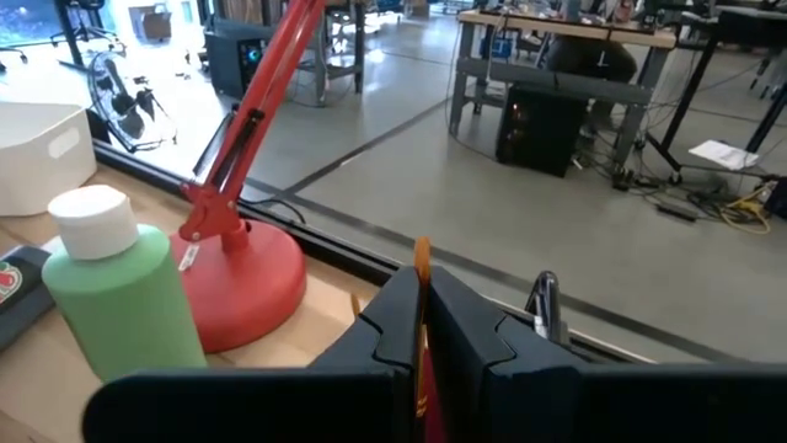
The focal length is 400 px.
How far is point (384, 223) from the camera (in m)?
1.957
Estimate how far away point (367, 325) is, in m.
0.071
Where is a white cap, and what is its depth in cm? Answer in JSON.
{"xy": [91, 211], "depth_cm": 15.8}
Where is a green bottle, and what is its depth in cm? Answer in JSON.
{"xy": [111, 276], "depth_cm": 16.5}
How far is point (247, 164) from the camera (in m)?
0.327
